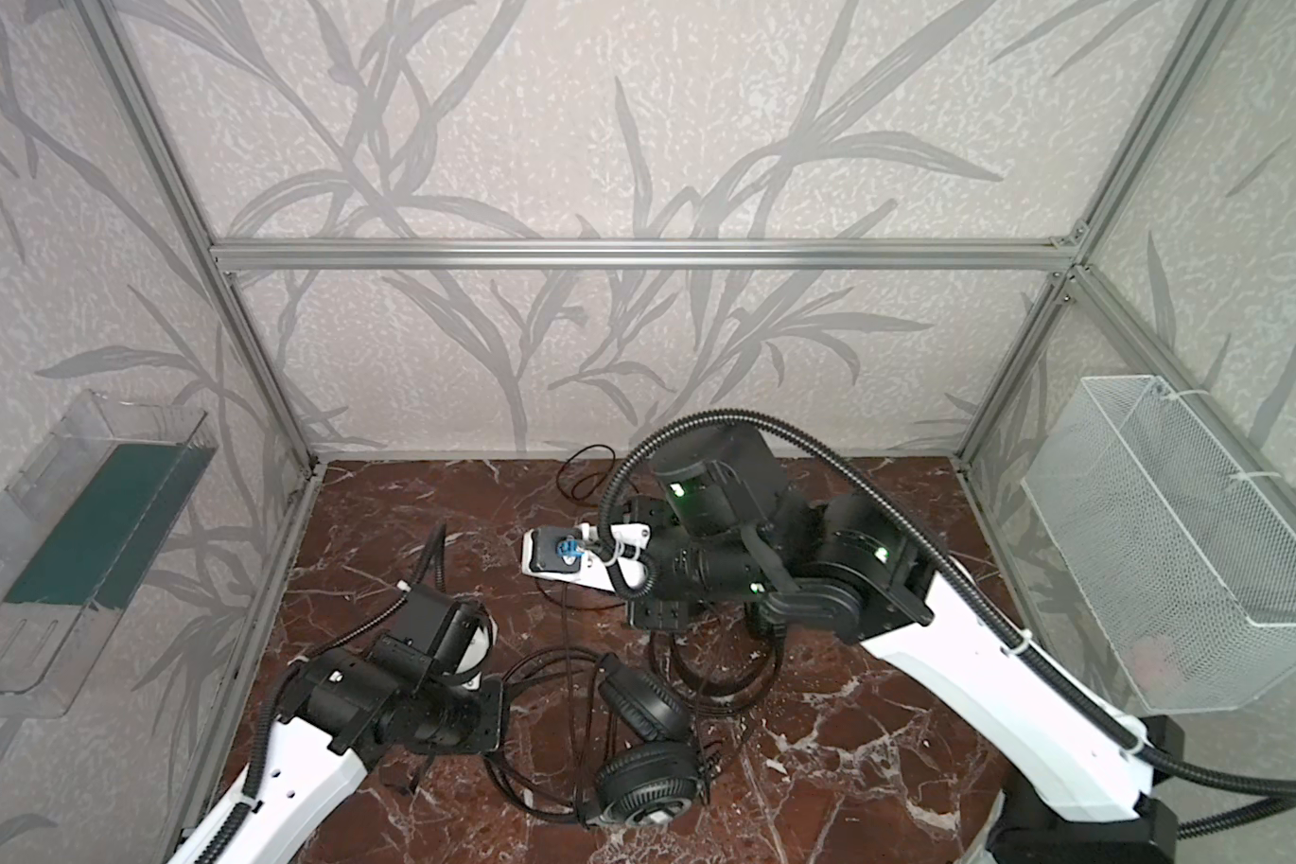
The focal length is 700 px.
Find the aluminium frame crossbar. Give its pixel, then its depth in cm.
(225, 252), 95.5 cm
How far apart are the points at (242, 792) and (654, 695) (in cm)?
34.6
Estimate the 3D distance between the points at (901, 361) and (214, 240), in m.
1.045
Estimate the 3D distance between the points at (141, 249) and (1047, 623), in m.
1.362
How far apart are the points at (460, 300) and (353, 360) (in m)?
0.219
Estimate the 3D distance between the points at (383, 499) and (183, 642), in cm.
36.8
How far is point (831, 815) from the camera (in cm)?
85.1
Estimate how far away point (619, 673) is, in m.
0.698
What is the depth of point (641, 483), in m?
1.194
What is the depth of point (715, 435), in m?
0.429
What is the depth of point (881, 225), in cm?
96.1
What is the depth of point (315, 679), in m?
0.506
